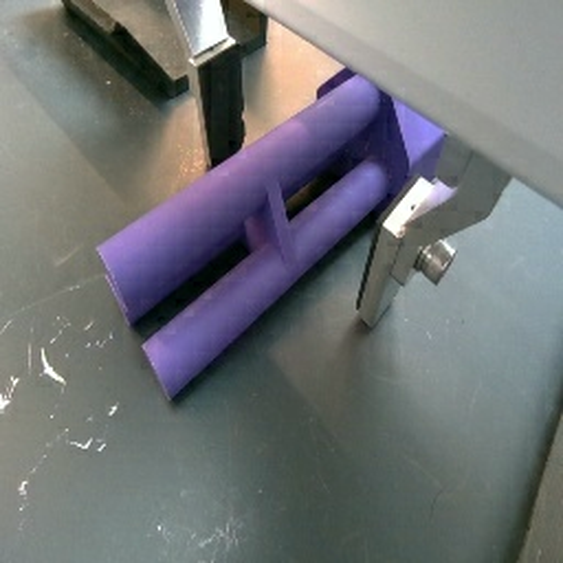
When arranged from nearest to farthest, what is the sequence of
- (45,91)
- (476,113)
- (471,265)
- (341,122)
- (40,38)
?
1. (476,113)
2. (341,122)
3. (471,265)
4. (45,91)
5. (40,38)

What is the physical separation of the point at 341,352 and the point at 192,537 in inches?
2.58

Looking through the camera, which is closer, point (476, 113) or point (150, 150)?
point (476, 113)

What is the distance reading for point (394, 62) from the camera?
67mm

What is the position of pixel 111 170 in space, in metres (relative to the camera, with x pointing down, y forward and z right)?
(-0.039, 0.161, -0.077)

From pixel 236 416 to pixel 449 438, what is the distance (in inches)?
2.77

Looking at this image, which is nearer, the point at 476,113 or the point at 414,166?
the point at 476,113

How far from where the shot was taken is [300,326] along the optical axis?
12.8cm

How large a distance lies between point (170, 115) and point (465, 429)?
0.572ft

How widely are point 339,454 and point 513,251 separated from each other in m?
0.113

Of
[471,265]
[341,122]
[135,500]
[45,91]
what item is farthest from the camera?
[45,91]

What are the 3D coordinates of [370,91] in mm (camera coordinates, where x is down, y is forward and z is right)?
(-54, 130, 36)

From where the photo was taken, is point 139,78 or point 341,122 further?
point 139,78

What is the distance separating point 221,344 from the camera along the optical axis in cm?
11.1

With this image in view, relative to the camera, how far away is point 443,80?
0.200ft

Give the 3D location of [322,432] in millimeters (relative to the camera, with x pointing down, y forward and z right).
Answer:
(36, 110, 15)

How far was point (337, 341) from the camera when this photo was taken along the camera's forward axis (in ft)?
0.415

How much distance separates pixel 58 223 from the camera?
143 millimetres

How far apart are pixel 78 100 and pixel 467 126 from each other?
19.6 cm

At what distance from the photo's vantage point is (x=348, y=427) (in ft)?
0.366

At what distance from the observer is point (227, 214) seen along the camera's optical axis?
0.339 ft

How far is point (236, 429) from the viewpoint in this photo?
0.109m

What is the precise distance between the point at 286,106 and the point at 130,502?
0.165m
